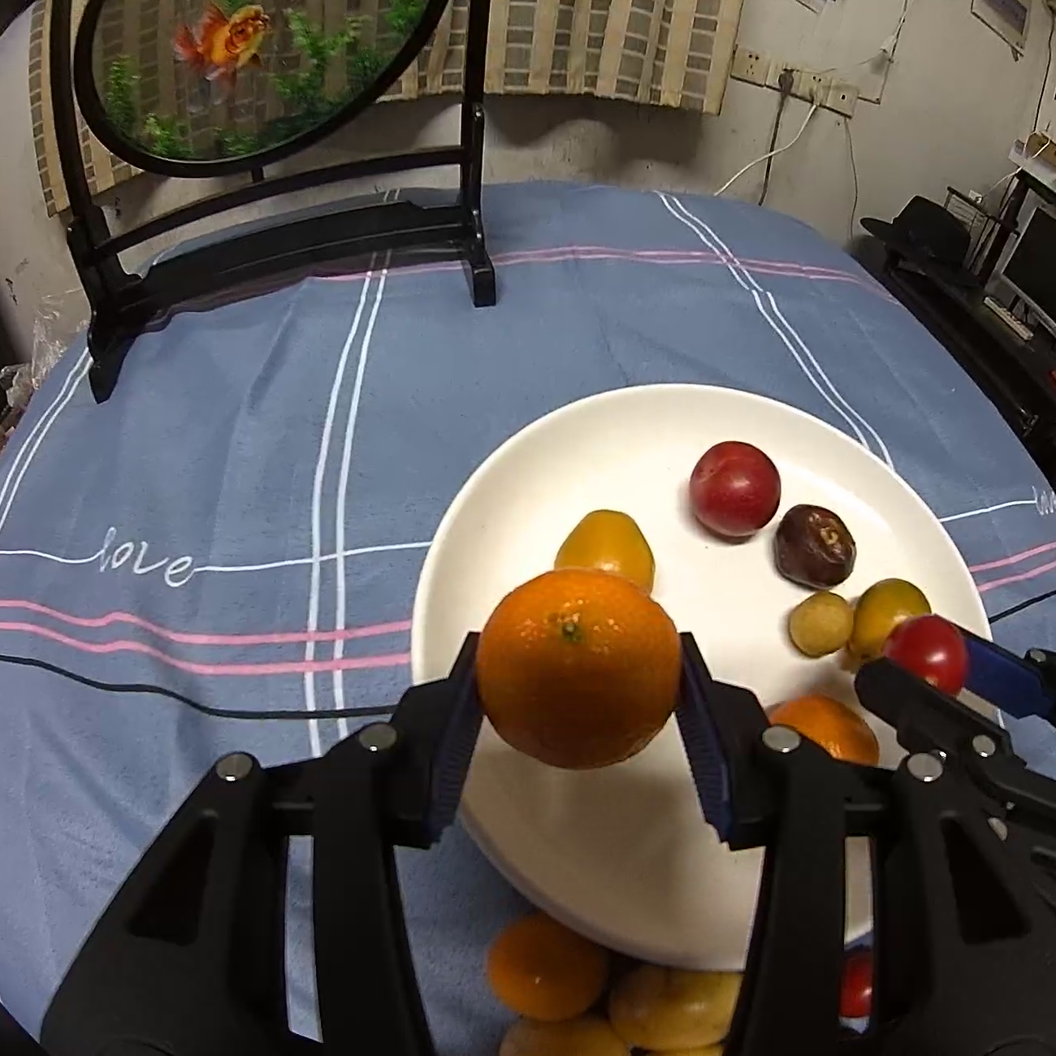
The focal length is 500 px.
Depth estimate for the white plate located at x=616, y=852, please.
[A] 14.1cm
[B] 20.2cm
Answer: A
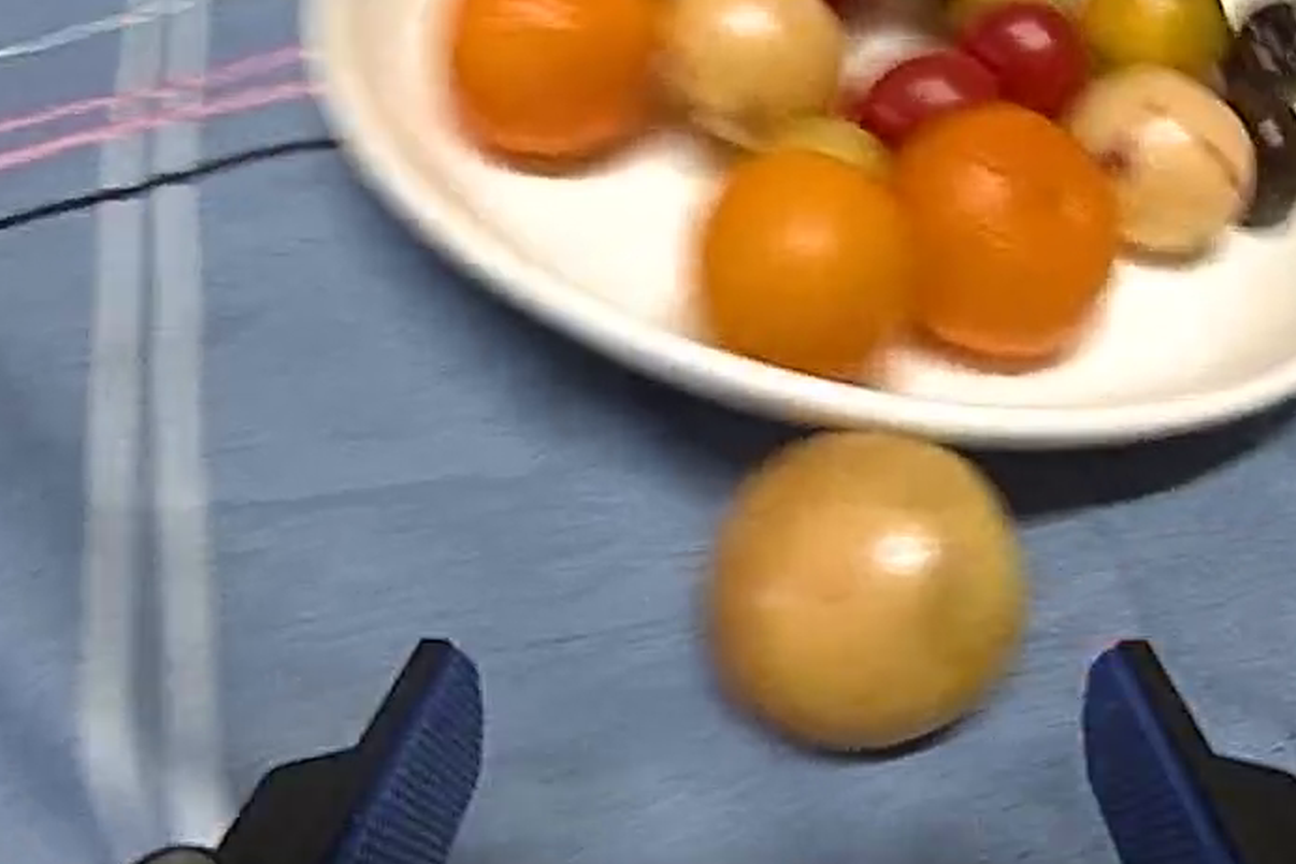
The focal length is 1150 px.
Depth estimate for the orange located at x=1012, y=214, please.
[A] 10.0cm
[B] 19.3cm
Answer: B
